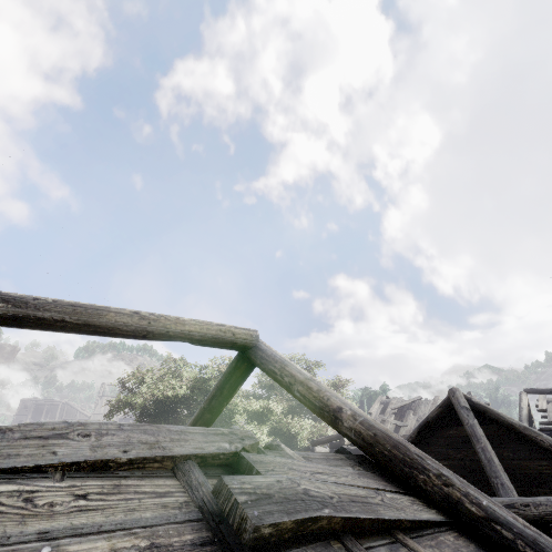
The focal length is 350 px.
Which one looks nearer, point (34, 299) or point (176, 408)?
point (34, 299)

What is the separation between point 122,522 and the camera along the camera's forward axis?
1.93m

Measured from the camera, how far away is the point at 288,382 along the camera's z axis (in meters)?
5.62

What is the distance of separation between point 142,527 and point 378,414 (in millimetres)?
25772

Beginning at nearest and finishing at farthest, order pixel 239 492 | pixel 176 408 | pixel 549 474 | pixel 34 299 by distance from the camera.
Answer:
pixel 239 492, pixel 34 299, pixel 549 474, pixel 176 408

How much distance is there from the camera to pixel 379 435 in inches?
169

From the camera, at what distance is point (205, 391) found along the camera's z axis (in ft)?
73.2

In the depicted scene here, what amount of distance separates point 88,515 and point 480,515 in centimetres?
339

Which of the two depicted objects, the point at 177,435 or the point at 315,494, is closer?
the point at 315,494

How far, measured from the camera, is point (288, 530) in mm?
2103

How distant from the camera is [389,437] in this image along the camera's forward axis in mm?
4226

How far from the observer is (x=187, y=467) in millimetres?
2596

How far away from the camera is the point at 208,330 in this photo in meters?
6.12

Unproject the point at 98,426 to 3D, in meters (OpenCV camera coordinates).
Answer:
(-1.27, 1.09, 2.58)

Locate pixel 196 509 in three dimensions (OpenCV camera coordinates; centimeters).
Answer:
(-49, 148, 223)

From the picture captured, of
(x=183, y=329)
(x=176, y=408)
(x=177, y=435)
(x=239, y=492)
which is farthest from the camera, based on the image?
(x=176, y=408)

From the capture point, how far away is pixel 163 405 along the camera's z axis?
23.0m

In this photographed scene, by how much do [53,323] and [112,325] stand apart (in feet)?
2.35

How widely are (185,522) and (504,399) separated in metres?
63.4

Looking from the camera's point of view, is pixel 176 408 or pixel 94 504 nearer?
pixel 94 504

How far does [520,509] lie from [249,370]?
5077mm

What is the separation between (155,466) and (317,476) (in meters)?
1.36

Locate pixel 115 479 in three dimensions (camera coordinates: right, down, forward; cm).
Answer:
(-100, 129, 226)
